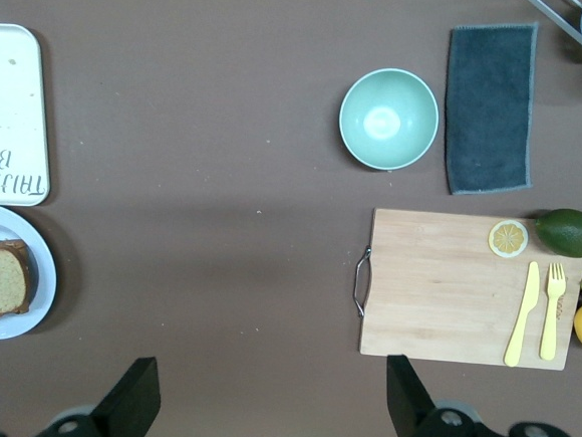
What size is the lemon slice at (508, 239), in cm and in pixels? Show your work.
Actual span: about 5.9 cm
Edges: (489, 239), (528, 239)
Apparent span = 528 - 489 = 39 px
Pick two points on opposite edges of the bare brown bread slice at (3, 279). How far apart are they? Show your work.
Actual span: about 11.0 cm
Edges: (3, 241), (3, 314)
Apparent span = 314 - 241 = 73 px
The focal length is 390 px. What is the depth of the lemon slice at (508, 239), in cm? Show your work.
Distance = focal length * actual span / apparent span = 390 * 5.9 / 39 = 59.0 cm
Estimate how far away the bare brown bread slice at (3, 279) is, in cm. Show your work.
Distance = focal length * actual span / apparent span = 390 * 11.0 / 73 = 58.8 cm
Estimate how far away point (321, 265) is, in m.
0.613
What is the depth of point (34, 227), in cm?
62.0
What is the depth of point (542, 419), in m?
0.642
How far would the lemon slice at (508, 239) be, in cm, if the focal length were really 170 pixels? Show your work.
Distance = focal length * actual span / apparent span = 170 * 5.9 / 39 = 25.7 cm
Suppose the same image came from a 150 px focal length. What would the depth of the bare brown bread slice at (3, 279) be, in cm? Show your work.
Distance = focal length * actual span / apparent span = 150 * 11.0 / 73 = 22.6 cm
